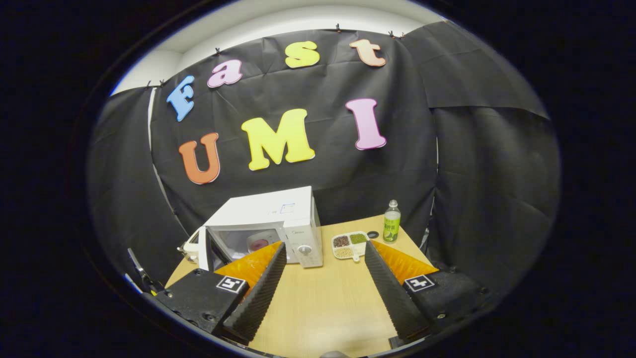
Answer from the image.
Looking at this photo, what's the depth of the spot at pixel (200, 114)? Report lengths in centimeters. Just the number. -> 60.1
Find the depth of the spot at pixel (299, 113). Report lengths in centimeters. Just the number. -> 72.2
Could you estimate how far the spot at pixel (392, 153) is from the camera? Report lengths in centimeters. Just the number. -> 77.5
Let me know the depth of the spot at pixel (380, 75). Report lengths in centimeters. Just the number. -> 61.4
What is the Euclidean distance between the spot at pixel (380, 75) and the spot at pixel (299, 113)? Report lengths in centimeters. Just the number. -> 50.9
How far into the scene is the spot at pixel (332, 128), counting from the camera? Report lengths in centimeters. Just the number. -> 74.6
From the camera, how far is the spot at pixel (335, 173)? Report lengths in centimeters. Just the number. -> 81.6
